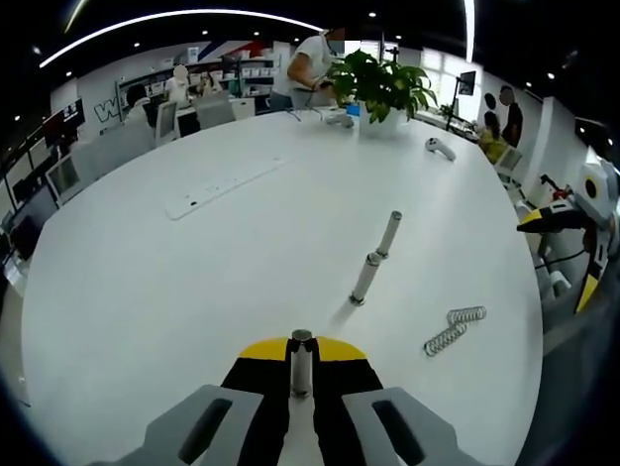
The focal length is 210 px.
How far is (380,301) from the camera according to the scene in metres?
0.190

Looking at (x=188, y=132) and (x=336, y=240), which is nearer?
(x=336, y=240)

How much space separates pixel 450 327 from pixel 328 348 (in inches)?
6.10

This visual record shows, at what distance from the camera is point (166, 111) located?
47.86 inches

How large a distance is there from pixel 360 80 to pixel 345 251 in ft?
1.989

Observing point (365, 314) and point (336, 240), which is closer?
point (365, 314)

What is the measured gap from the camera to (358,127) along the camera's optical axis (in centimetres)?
80.3

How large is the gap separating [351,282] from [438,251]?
141 mm

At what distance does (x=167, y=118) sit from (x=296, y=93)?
1.117m

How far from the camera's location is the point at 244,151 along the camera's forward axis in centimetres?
50.8

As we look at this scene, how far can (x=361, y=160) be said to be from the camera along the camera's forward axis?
0.476 meters

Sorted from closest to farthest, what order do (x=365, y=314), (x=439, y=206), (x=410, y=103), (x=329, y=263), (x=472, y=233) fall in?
(x=365, y=314) → (x=329, y=263) → (x=472, y=233) → (x=439, y=206) → (x=410, y=103)

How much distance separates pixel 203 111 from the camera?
68.46 inches

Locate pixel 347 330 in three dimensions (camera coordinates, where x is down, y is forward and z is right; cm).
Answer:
(8.5, 16.7, 3.3)

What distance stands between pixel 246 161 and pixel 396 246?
374 millimetres

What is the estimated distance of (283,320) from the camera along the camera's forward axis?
0.173 meters

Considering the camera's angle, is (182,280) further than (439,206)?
No

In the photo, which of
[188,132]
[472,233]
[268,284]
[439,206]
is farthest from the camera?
[188,132]

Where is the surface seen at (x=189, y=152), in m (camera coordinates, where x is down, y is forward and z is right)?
(-0.252, 0.534, -0.367)

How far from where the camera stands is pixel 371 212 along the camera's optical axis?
30.5 centimetres

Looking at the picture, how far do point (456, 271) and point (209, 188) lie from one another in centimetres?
41.6

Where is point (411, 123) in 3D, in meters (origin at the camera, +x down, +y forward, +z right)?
(-0.785, 1.220, 0.722)

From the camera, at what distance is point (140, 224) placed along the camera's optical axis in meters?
0.268
